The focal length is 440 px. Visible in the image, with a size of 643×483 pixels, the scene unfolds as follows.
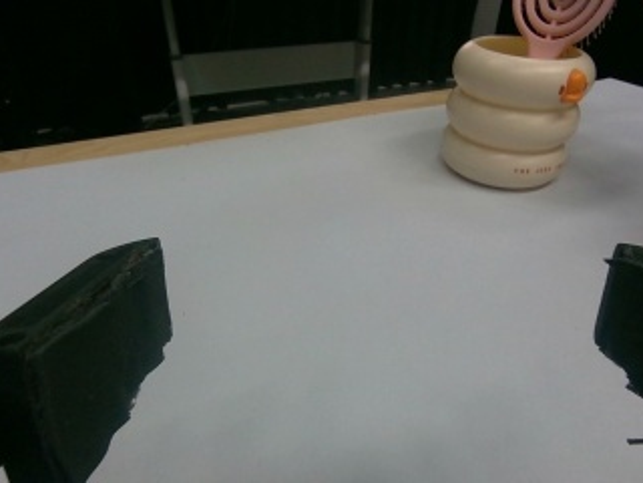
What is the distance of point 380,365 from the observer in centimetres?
20.7

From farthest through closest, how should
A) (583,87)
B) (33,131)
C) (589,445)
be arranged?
(33,131), (583,87), (589,445)

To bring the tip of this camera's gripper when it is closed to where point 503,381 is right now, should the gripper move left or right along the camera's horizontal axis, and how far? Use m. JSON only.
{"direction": "right", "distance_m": 0.070}

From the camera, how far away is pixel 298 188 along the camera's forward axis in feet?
1.13

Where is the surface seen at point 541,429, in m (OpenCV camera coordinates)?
(0.093, 0.079, 0.179)

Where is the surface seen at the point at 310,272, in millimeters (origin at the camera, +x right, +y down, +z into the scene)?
(-6, 19, 262)

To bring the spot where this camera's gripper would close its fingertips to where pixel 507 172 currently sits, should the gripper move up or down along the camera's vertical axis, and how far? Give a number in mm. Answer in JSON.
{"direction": "up", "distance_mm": 61}

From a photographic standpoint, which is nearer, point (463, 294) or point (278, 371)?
point (278, 371)

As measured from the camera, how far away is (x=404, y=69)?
236.9 centimetres

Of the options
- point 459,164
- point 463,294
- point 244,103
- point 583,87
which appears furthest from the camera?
point 244,103

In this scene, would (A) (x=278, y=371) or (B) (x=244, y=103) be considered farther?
(B) (x=244, y=103)

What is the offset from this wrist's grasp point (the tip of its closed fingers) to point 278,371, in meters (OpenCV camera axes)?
(-0.035, 0.053, 0.092)

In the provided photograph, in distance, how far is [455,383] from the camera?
0.650 ft

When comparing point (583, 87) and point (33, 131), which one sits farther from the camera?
point (33, 131)

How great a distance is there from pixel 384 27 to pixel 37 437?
2.43 meters

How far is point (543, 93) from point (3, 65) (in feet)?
5.96

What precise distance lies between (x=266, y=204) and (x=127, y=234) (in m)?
0.10

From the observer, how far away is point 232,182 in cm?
35.2

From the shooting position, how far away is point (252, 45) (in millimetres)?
1763

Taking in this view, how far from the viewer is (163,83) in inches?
65.83

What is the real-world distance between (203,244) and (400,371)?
15.1cm

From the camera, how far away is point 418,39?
2.29 metres

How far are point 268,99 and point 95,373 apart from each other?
2127mm

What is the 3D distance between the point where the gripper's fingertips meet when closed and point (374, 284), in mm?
142

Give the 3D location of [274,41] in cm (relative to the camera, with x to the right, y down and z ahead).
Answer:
(-19.0, -81.4, 178.1)

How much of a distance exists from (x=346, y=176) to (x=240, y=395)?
0.22 meters

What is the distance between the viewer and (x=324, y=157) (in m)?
0.39
